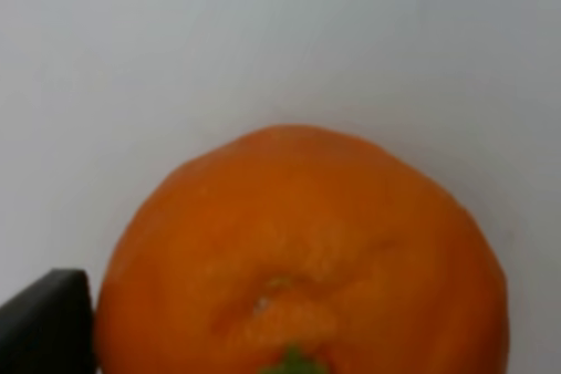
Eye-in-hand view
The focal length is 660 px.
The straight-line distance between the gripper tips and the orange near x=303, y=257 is 1 inch.
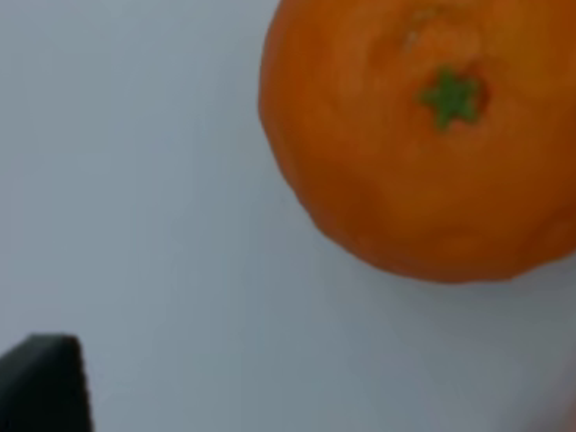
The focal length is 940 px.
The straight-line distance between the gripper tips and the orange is 2 inches.
